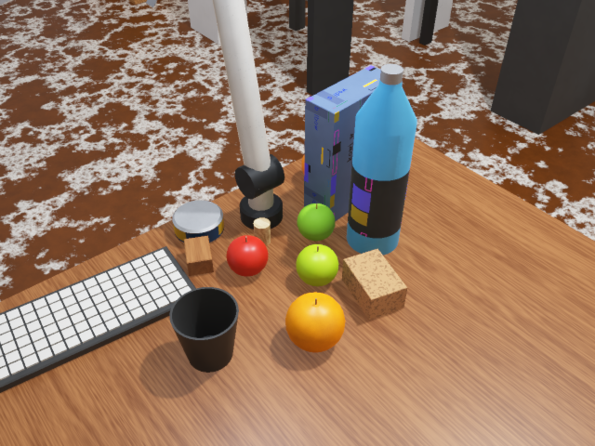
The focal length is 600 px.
- Camera-to-block at 198,255 range, in inches? Just the number.
= 36.9
- 80 in: is the bottle at 380,165 farther than that from the camera? Yes or no?
= No.
- Is pixel 155,210 in excess of 200 in from the lens? Yes or no?
= No.
- Please compute the straight-line distance between the cylinder at 262,229 and pixel 367,75. Measure in inches. Just the number.
= 12.0
- What's the depth to the box at 374,283, in inches? Just the number.
= 34.4
- What's the depth to the cylinder at 262,229, in inches? Just the number.
= 38.4
- Let me check the distance from pixel 334,268 to the box at 374,283. Measure in inches. Just the number.
= 2.6
